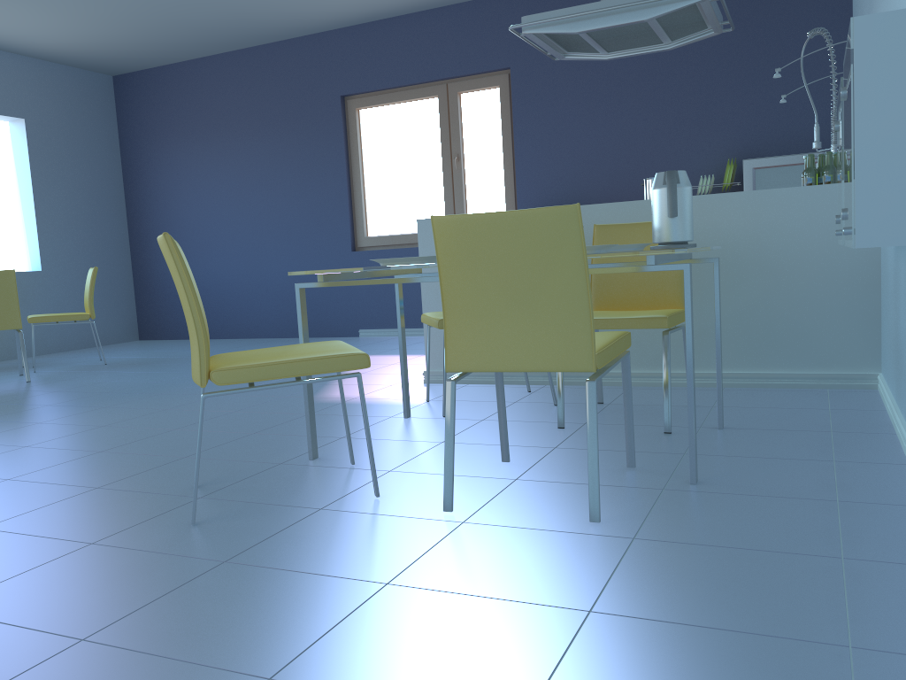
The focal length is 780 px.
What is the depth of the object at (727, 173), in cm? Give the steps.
Endpoints: (732, 158), (725, 192)
Actual size ≈ 22.2 cm
Size in the image = √((732 − 725)² + (192 − 158)²) = 35 px
Depth = focal length × actual size ÷ size in the image = 780 × 22.2 ÷ 35 = 494.7 cm
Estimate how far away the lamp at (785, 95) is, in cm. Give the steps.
Endpoints: (779, 102), (829, 74)
Actual size ≈ 31.8 cm
Size in the image = √((829 − 779)² + (102 − 74)²) = 57 px
Depth = focal length × actual size ÷ size in the image = 780 × 31.8 ÷ 57 = 435.2 cm
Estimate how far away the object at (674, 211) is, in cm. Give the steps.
Endpoints: (670, 170), (672, 244)
Actual size ≈ 21.6 cm
Size in the image = √((672 − 670)² + (244 − 170)²) = 74 px
Depth = focal length × actual size ÷ size in the image = 780 × 21.6 ÷ 74 = 227.7 cm
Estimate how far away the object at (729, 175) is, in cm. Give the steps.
Endpoints: (733, 158), (726, 191)
Actual size ≈ 22.1 cm
Size in the image = √((733 − 726)² + (191 − 158)²) = 34 px
Depth = focal length × actual size ÷ size in the image = 780 × 22.1 ÷ 34 = 507.0 cm
